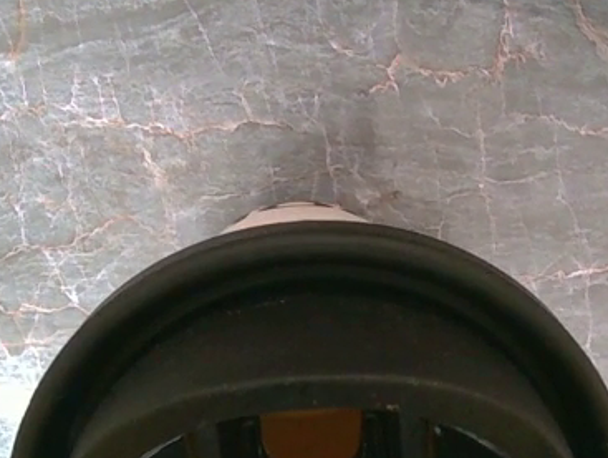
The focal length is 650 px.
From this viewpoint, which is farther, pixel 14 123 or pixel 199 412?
pixel 14 123

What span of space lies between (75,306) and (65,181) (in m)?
0.039

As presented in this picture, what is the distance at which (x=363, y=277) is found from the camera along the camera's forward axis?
92 millimetres

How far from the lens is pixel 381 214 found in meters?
0.197

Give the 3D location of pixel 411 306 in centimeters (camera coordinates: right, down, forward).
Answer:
(1.5, 1.1, 9.0)

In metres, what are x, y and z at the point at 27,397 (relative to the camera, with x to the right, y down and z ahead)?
(-0.090, 0.055, 0.209)

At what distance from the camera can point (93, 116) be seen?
0.642ft

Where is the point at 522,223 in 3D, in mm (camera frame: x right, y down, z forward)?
(67, -2, 196)

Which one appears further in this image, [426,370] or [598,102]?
[598,102]

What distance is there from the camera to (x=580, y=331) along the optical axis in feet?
0.656

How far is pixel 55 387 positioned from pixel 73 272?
0.376ft

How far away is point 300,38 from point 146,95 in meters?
0.048

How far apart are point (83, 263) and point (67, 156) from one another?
32 millimetres

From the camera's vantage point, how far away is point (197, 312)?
0.092 metres

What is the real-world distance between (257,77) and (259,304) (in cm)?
11.6

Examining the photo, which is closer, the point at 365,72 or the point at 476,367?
the point at 476,367

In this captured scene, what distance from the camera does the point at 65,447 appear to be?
0.316ft

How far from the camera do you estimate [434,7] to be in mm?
188

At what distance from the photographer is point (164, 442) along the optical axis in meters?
0.076

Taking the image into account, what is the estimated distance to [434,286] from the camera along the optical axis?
9.2 centimetres
